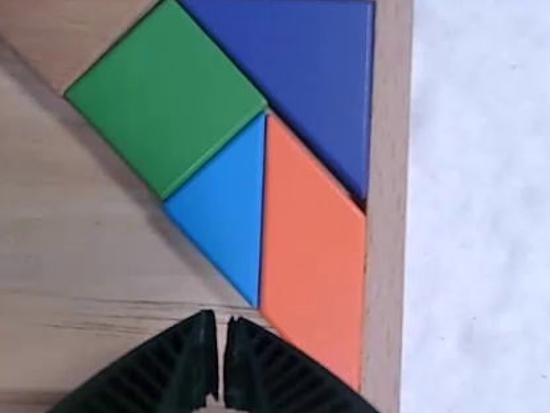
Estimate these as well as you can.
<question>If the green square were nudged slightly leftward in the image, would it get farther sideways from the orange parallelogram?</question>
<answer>yes</answer>
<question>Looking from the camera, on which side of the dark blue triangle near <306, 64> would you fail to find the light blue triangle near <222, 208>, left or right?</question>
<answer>right</answer>
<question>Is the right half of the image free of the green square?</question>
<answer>yes</answer>
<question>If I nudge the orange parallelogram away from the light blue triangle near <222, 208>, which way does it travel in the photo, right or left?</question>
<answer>right</answer>
